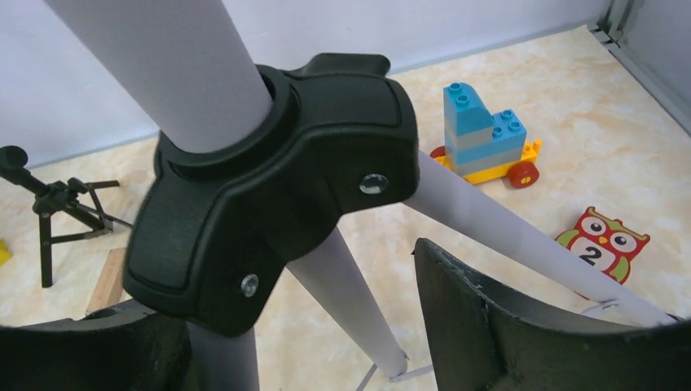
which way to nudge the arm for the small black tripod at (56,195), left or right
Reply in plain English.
Horizontally, the small black tripod at (56,195) is offset from the gripper to the left.
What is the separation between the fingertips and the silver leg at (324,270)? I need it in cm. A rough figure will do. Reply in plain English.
The straight-line distance between the gripper tips and the silver leg at (324,270) is 4 centimetres.
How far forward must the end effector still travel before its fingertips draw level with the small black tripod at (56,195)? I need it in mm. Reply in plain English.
Along the tool axis, the small black tripod at (56,195) sits beyond the tool tip by 165 millimetres.
